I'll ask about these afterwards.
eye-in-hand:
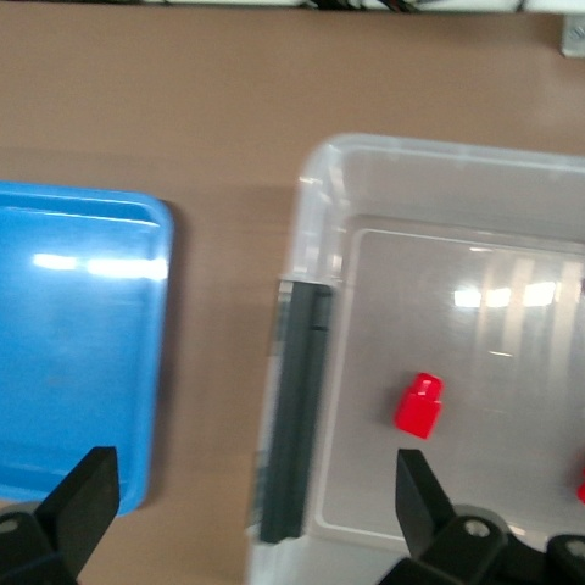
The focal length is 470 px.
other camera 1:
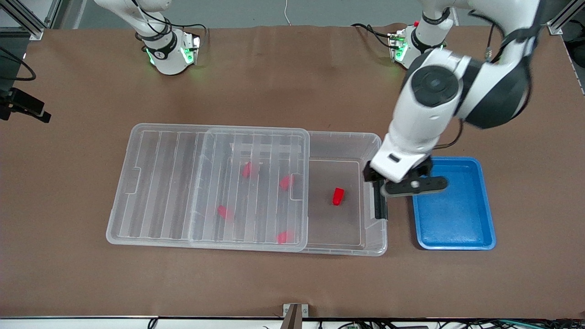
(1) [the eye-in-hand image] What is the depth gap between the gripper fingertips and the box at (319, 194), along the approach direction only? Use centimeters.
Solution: 16.6
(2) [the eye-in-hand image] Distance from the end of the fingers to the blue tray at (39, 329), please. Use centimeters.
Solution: 43.9
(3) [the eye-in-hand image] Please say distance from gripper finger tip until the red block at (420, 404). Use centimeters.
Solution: 30.8
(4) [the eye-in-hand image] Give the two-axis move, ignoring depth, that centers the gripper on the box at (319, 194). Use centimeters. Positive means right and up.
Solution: +3.3, +11.8
